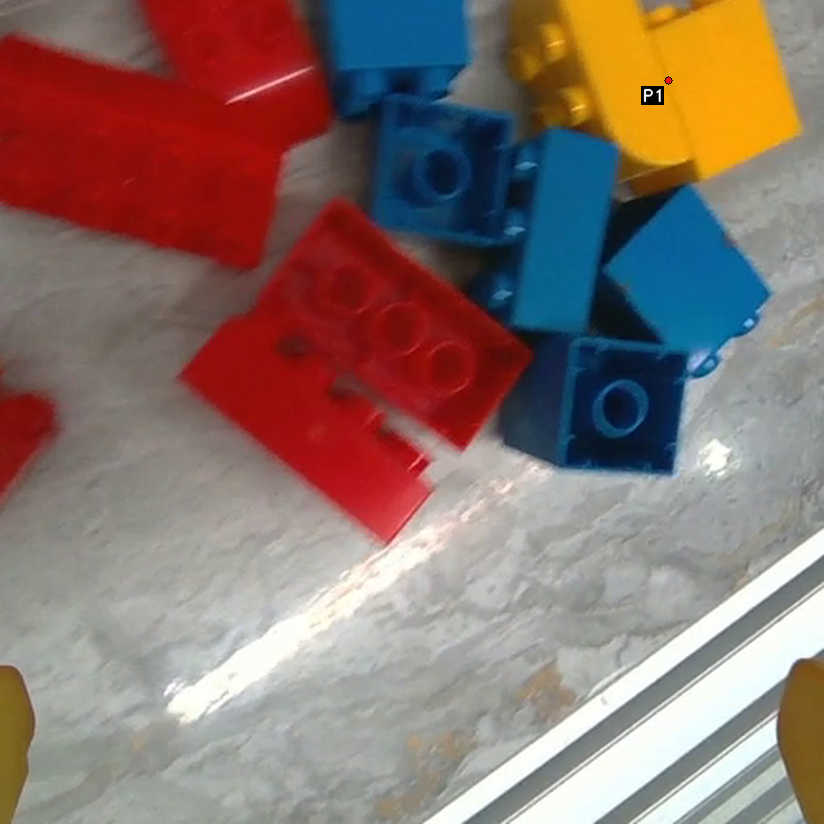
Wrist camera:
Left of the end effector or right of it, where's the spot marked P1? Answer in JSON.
{"answer": "right"}
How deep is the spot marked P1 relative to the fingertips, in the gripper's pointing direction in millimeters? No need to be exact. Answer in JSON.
{"answer_mm": 133}
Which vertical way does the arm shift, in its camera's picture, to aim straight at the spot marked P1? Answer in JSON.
{"answer": "up"}
